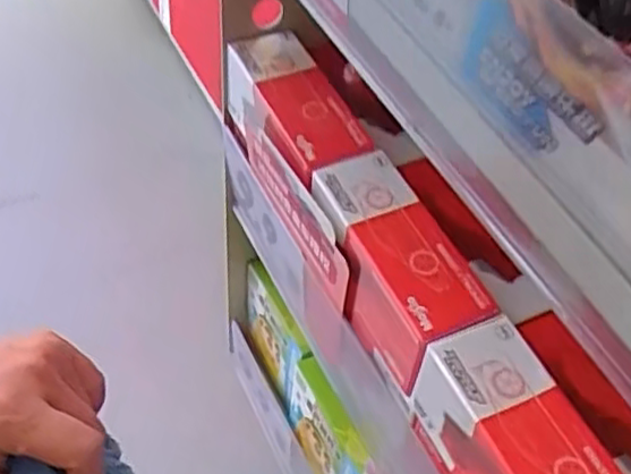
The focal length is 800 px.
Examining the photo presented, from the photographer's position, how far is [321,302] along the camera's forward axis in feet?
1.126

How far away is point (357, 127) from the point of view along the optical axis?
0.331m

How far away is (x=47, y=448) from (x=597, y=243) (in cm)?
24.8

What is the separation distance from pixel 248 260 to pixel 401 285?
0.219 metres

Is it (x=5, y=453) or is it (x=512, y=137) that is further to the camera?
(x=5, y=453)

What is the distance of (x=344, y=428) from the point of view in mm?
416

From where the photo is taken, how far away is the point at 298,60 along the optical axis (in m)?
0.362

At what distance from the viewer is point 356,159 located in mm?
318

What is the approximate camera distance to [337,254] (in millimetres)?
310

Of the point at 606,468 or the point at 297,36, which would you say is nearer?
the point at 606,468

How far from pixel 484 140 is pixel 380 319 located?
0.375ft

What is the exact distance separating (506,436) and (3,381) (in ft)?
0.689

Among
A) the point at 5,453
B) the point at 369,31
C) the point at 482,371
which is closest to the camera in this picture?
the point at 369,31

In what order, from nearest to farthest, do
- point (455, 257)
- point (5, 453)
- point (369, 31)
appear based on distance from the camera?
point (369, 31) < point (455, 257) < point (5, 453)

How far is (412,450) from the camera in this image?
12.07 inches

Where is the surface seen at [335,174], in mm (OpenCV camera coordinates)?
(8, -25, 315)

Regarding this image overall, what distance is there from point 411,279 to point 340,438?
169 mm

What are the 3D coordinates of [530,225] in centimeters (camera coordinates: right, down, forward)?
(5.2, -0.3, 19.2)

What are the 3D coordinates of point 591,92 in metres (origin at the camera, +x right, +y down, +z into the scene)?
(0.056, -0.029, 0.161)

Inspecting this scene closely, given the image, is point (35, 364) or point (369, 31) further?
point (35, 364)

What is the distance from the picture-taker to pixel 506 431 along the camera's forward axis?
9.91 inches

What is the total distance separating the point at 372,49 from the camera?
0.238 metres

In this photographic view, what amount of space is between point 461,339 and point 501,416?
0.029 meters
